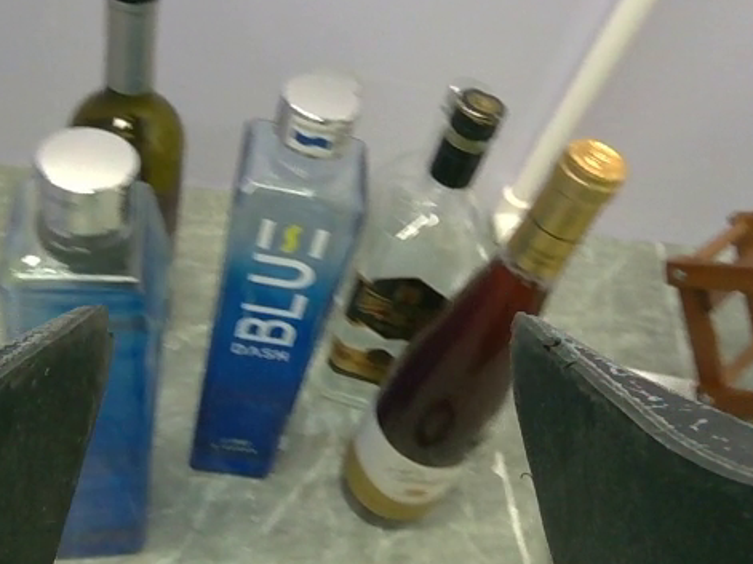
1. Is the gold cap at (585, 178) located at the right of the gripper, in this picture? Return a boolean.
True
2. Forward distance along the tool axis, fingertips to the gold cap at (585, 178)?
Approx. 12.6 cm.
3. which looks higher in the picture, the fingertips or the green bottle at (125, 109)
The green bottle at (125, 109).
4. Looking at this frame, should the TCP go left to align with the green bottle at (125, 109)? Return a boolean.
True
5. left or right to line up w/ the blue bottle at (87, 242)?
Left.
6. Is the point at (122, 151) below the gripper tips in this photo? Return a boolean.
False.
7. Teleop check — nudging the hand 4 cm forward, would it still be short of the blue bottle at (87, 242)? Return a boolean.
True
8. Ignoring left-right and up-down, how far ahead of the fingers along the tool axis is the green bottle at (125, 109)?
Approx. 24.1 cm.
